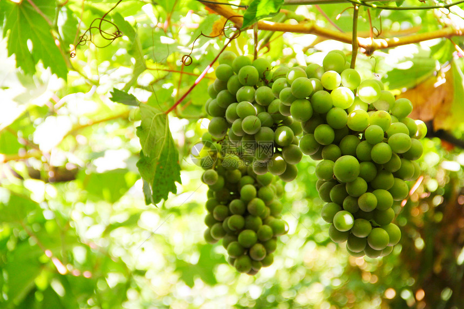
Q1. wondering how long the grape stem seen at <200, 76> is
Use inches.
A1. roughly 3.7 inches

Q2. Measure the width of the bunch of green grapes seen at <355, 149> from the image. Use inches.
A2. roughly 3.5 inches

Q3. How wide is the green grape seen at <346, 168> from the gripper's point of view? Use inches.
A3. roughly 0.8 inches

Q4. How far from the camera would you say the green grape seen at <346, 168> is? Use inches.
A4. roughly 14.1 inches

